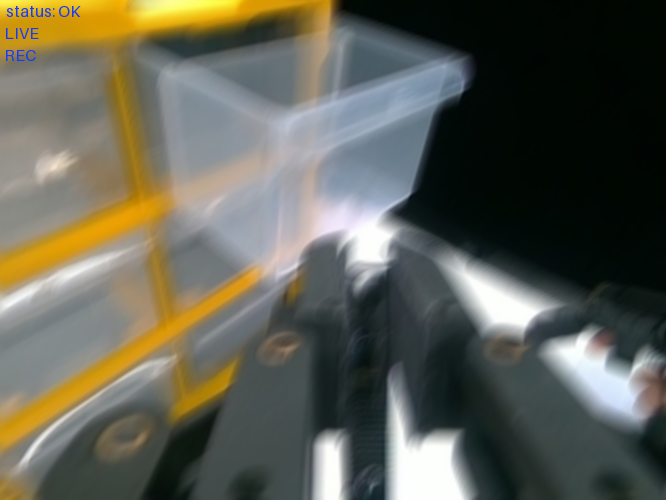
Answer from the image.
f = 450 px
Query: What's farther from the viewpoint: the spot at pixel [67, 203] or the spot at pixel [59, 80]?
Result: the spot at pixel [67, 203]
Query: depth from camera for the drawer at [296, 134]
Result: 15.6cm
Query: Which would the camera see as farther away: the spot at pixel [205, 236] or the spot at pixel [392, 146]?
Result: the spot at pixel [205, 236]
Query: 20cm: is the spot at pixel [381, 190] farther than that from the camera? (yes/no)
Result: yes
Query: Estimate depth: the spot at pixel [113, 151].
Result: 21.5cm
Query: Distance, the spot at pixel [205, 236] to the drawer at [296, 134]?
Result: 15.0cm
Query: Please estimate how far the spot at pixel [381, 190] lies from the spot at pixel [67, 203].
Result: 15.4cm
